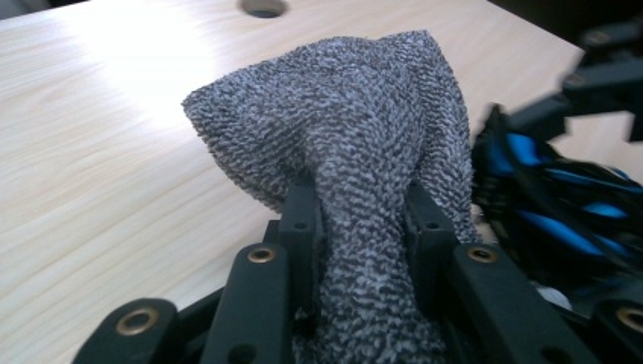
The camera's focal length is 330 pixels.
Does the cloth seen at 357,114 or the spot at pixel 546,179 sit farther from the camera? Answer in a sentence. I think the spot at pixel 546,179.
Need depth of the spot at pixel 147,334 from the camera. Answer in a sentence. It's about 0.054 m away.
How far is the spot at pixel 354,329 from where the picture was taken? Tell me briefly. About 0.069 m from the camera.
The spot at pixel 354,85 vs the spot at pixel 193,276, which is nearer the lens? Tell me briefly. The spot at pixel 354,85, by the look of it.
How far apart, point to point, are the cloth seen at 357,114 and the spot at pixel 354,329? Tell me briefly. 0.055 m
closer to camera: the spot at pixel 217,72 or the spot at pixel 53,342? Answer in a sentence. It's the spot at pixel 53,342.
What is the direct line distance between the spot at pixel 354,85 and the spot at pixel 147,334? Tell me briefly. Close to 0.079 m.
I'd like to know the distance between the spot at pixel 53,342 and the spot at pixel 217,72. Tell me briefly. Best guess: 0.201 m.
